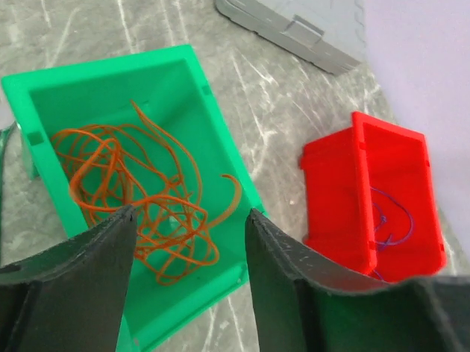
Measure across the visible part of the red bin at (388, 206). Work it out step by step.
Physical size ≈ 13.1 cm
Edges: (307, 208), (431, 186)
Apparent size = √((431 - 307)² + (208 - 186)²) = 126 px
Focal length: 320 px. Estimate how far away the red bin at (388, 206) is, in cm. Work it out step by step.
Distance from the camera = focal length × physical size / apparent size = 320 × 13.1 / 126 = 33.3 cm
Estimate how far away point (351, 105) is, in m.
0.430
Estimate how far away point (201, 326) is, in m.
0.265
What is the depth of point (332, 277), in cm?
7.2
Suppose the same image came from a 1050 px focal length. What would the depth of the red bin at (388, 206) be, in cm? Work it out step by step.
Distance from the camera = focal length × physical size / apparent size = 1050 × 13.1 / 126 = 109.2 cm
